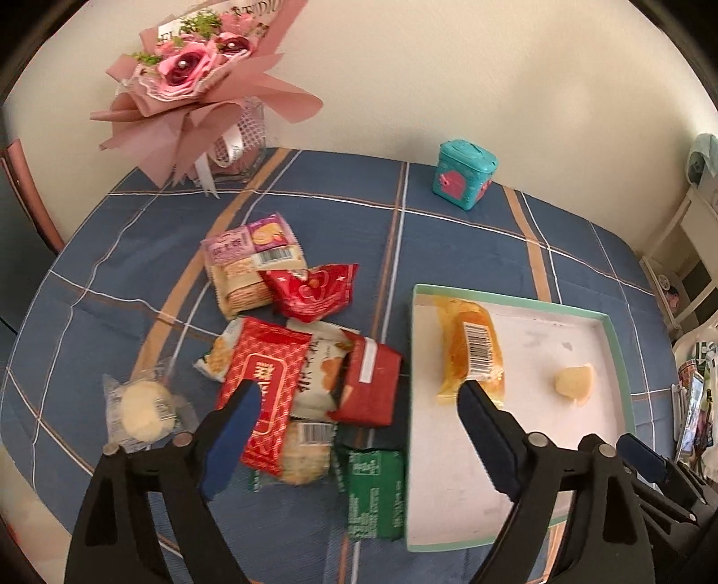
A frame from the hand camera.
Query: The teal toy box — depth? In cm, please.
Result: About 33.0 cm.
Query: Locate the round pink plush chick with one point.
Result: I can't answer that: there isn't a round pink plush chick in the photo.
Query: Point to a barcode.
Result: x=471, y=355
